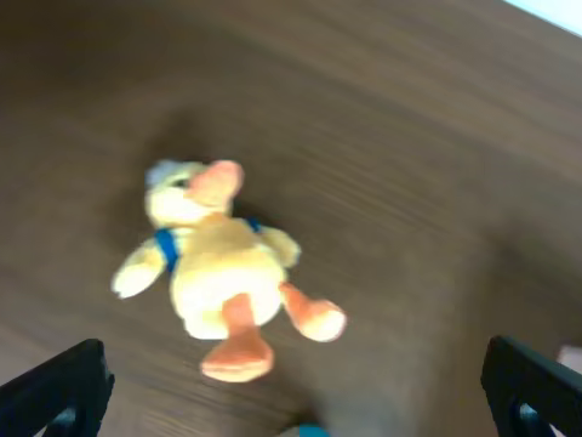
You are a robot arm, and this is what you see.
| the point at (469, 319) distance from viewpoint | 0.290 meters |
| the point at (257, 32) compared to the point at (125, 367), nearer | The point at (125, 367) |
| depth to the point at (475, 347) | 0.286 meters |
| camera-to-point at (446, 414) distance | 0.273 meters |
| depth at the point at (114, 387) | 0.252 meters |
